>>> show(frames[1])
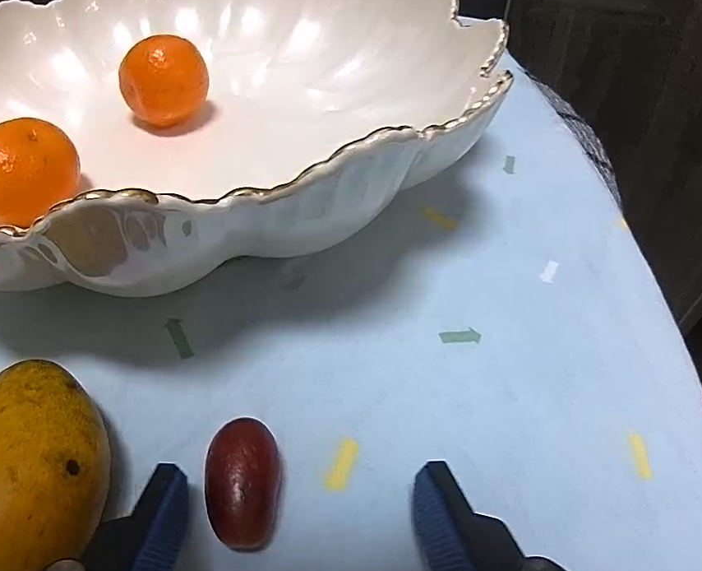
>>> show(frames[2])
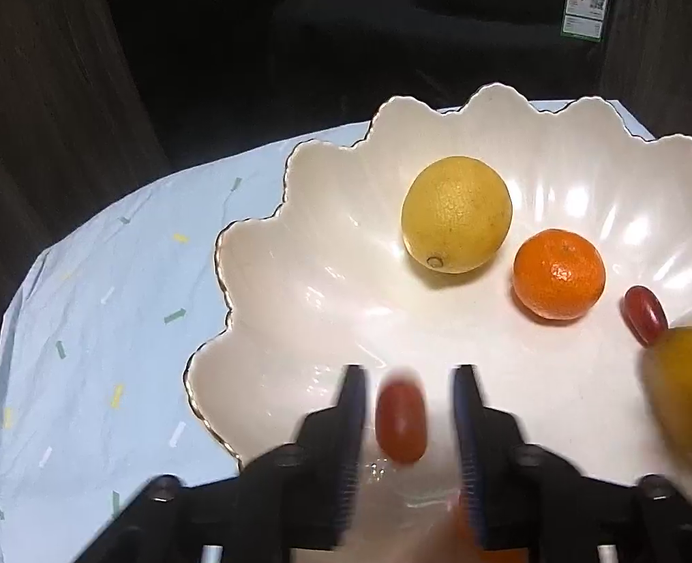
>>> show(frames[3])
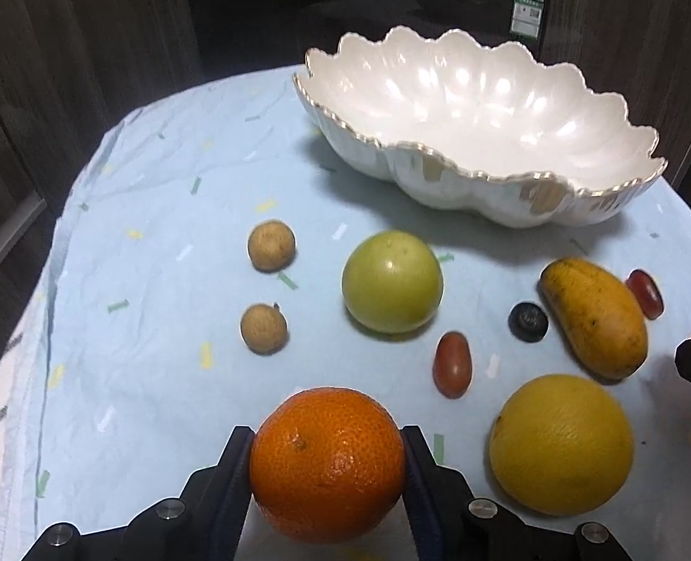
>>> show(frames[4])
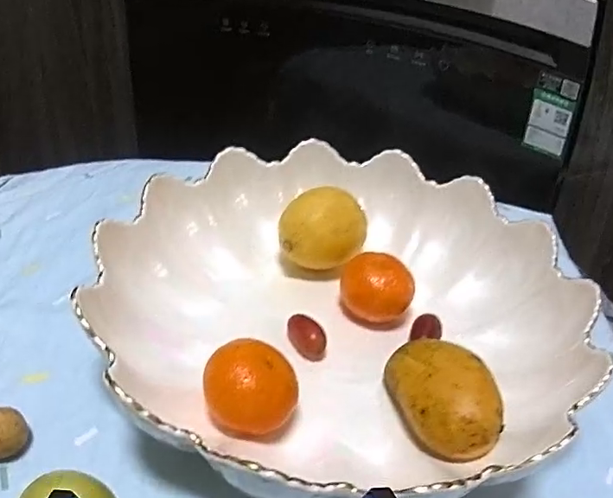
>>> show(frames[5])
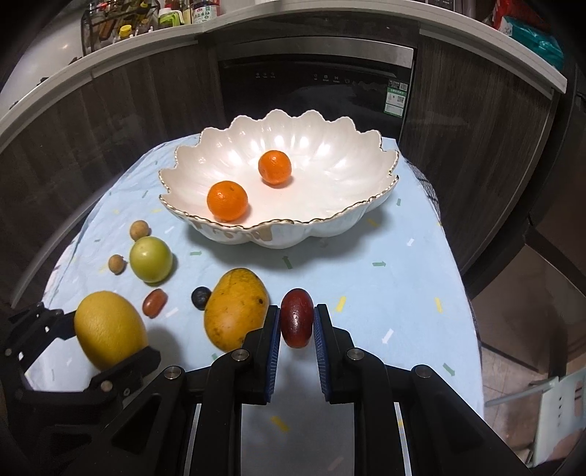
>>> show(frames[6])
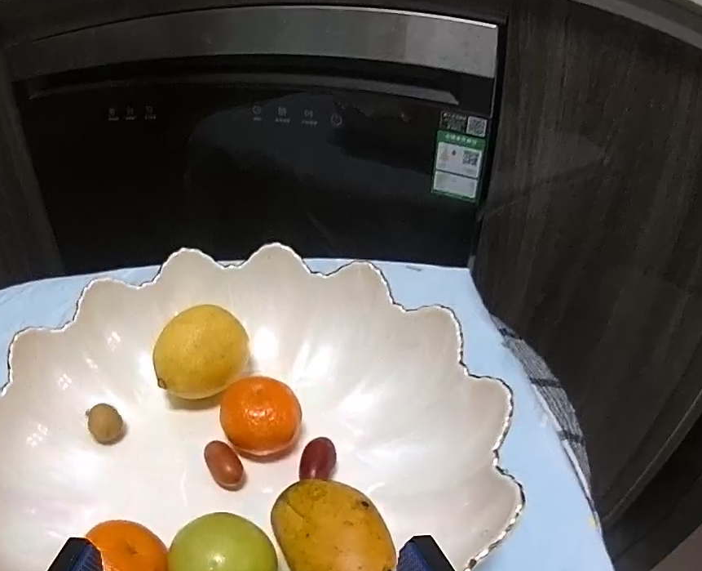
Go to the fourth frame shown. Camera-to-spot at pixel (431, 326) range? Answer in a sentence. Relative to the camera, the spot at pixel (431, 326) sits at a depth of 30.1 cm.
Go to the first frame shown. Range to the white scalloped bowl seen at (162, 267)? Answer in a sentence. The z-distance from the camera to the white scalloped bowl seen at (162, 267) is 11.6 cm.
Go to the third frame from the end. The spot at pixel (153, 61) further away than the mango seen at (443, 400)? Yes
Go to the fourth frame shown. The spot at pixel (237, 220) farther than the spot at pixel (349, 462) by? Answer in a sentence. The spot at pixel (237, 220) sits deeper in the scene than the spot at pixel (349, 462), by 12.3 cm.
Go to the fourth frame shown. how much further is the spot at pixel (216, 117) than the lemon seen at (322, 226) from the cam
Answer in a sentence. Behind the lemon seen at (322, 226), at a greater camera distance, sits the spot at pixel (216, 117), by 36.4 cm.
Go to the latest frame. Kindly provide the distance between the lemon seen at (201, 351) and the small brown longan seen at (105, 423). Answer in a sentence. The real-world distance between the lemon seen at (201, 351) and the small brown longan seen at (105, 423) is approximately 7.2 cm.
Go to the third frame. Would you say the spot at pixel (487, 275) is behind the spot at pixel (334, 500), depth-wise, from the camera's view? Yes
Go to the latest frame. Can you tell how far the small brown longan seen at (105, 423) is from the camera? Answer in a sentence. As far as I can tell, the small brown longan seen at (105, 423) is 25.8 cm from the camera.
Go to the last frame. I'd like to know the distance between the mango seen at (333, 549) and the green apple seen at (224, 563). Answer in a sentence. Taking depth into account, the mango seen at (333, 549) and the green apple seen at (224, 563) are 4.7 cm apart.
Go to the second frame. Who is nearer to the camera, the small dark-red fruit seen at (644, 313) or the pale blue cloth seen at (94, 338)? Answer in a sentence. Of the small dark-red fruit seen at (644, 313) and the pale blue cloth seen at (94, 338), nearest the camera position is the small dark-red fruit.
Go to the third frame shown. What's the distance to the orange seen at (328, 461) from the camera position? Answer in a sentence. Relative to the camera, the orange seen at (328, 461) sits at a depth of 8.7 cm.
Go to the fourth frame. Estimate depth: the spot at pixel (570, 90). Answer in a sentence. Looking through the camera, the spot at pixel (570, 90) is about 46.5 cm away.
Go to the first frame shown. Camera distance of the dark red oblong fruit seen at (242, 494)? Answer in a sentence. The distance from the camera to the dark red oblong fruit seen at (242, 494) is 10.9 cm.
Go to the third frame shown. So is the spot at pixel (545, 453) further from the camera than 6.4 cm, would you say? Yes
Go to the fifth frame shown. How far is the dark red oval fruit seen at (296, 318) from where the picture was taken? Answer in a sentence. The dark red oval fruit seen at (296, 318) is at a depth of 11.2 cm.
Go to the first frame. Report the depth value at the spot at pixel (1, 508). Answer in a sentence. The camera is separated from the spot at pixel (1, 508) by 8.0 cm.
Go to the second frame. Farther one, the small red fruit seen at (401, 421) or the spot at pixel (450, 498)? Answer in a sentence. For the small red fruit seen at (401, 421) versus the spot at pixel (450, 498), the deeper object is the spot at pixel (450, 498).
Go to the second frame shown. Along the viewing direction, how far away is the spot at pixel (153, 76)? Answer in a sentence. The estimated depth of the spot at pixel (153, 76) from the camera is 47.3 cm.
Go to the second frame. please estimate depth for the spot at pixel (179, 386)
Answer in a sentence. The camera is separated from the spot at pixel (179, 386) by 20.3 cm.
